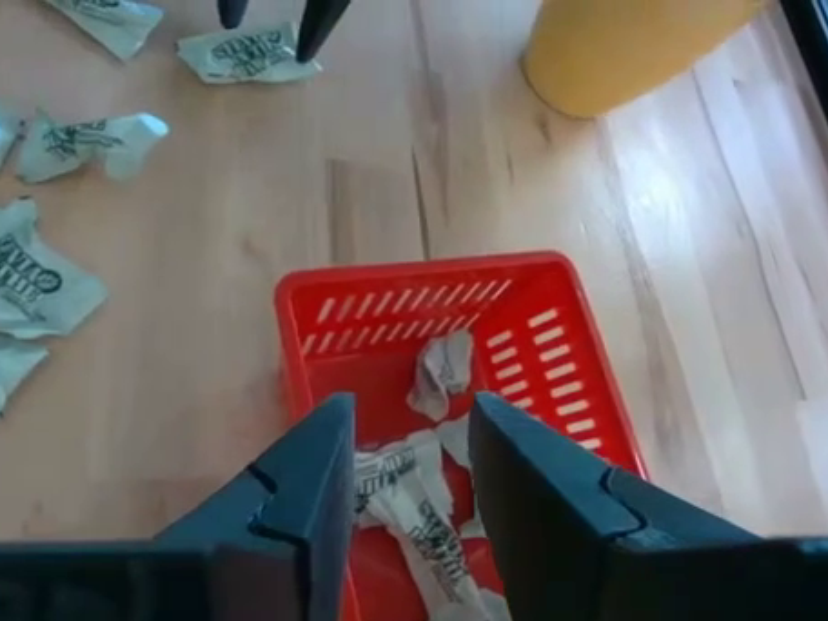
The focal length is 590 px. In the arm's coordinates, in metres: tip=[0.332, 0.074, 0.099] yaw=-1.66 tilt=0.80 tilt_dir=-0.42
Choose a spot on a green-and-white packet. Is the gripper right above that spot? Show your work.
Green-and-white packet: pixel (120, 138)
Where the gripper would land: (300, 490)
Error right in the picture: about -0.074 m
Error up in the picture: about 0.110 m
Picture right, in the arm's axes = (cos(yaw), sin(yaw)) = (cos(-1.66), sin(-1.66)) = (-0.089, -0.996)
Picture up, in the arm's axes = (-sin(yaw), cos(yaw)) = (0.996, -0.089)
Move = error right * picture right + error up * picture up = -0.074 * (-0.089, -0.996) + 0.110 * (0.996, -0.089) = (0.116, 0.064) m
New position = tip + move = (0.332, 0.074) + (0.116, 0.064) = (0.448, 0.138) m
Length of the move = sqrt(0.116^2 + 0.064^2) = 0.132 m
Lined up (within 0.02 m)? 0.132 >= 0.02, so no
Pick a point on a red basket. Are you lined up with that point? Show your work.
Red basket: pixel (362, 315)
Where the gripper would land: (300, 490)
Error right in the picture: about 0.011 m
Error up in the picture: about 0.054 m
Picture right, in the arm's axes = (cos(yaw), sin(yaw)) = (cos(-1.66), sin(-1.66)) = (-0.089, -0.996)
Picture up, in the arm's axes = (-sin(yaw), cos(yaw)) = (0.996, -0.089)
Move = error right * picture right + error up * picture up = 0.011 * (-0.089, -0.996) + 0.054 * (0.996, -0.089) = (0.053, -0.016) m
New position = tip + move = (0.332, 0.074) + (0.053, -0.016) = (0.385, 0.058) m
Length of the move = sqrt(0.053^2 + (-0.016)^2) = 0.055 m
Lined up (within 0.02 m)? 0.055 >= 0.02, so no
